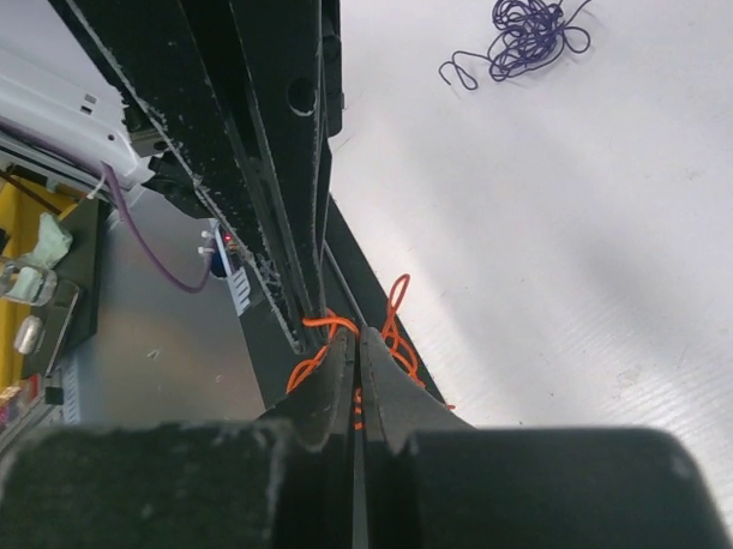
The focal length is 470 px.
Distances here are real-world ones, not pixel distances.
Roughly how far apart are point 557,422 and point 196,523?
0.320 metres

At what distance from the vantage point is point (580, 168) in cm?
35.2

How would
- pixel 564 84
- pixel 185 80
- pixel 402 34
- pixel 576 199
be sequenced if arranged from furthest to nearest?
pixel 402 34
pixel 564 84
pixel 576 199
pixel 185 80

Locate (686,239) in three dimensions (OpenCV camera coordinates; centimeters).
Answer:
(20.4, -2.2, 29.7)

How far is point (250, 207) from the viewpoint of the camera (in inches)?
5.13

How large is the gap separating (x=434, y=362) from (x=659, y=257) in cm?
17.2

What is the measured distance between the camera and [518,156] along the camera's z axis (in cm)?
38.5

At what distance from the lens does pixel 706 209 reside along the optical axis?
296 millimetres

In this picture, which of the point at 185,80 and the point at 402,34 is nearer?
the point at 185,80

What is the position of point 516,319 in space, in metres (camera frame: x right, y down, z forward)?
(0.110, 0.033, 0.344)

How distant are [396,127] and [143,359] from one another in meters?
0.437

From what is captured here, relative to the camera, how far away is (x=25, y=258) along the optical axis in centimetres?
83.8

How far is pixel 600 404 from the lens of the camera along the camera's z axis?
0.970 ft

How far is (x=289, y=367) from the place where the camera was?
454mm

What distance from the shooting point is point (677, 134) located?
1.047ft

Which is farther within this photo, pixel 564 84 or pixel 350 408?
pixel 564 84

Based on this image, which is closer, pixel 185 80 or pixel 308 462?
pixel 308 462

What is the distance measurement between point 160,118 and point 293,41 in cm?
3.7

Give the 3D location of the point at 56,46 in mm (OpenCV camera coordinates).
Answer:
(-246, -182, 370)

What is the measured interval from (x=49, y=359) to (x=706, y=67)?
0.866 metres

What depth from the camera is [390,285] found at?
42.0 centimetres

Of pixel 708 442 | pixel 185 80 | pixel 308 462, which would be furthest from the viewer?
pixel 708 442

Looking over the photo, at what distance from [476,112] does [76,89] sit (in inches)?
13.36
